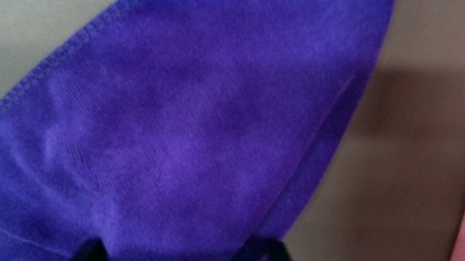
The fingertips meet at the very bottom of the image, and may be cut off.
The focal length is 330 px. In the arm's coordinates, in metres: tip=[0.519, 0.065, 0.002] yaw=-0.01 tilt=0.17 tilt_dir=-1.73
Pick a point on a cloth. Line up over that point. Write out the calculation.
Cloth: pixel (174, 135)
Where the gripper would land: (188, 251)
Offset right in the image ~ -0.002 m
Offset up in the image ~ 0.065 m
Image right, in the arm's axes = (cos(yaw), sin(yaw)) = (cos(-0.01), sin(-0.01)) = (1.000, -0.010)
Image up, in the arm's axes = (-sin(yaw), cos(yaw)) = (0.010, 1.000)
Move = offset right * image right + offset up * image up = -0.002 * (1.000, -0.010) + 0.065 * (0.010, 1.000) = (-0.001, 0.065) m
Goal = tip + move = (0.519, 0.065) + (-0.001, 0.065) = (0.518, 0.130) m
Length of the move = sqrt((-0.001)**2 + 0.065**2) = 0.065 m
Lined up already (within 0.02 m)? 0.065 >= 0.02, so no
